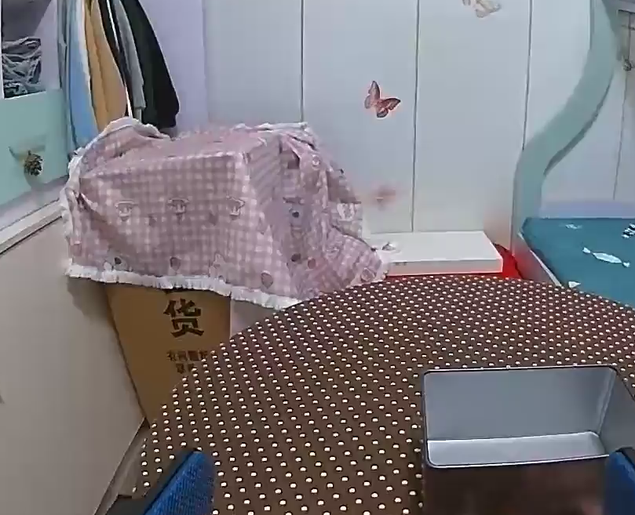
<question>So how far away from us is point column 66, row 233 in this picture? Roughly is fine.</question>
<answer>1.0 metres</answer>
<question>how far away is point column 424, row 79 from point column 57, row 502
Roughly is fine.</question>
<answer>1.6 metres</answer>
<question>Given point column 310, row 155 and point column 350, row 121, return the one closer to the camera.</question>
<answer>point column 310, row 155</answer>
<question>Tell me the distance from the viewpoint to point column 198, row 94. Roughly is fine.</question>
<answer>1.6 metres</answer>
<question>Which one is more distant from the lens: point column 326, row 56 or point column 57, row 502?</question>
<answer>point column 326, row 56</answer>
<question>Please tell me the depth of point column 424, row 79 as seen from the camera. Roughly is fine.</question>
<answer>1.6 metres</answer>
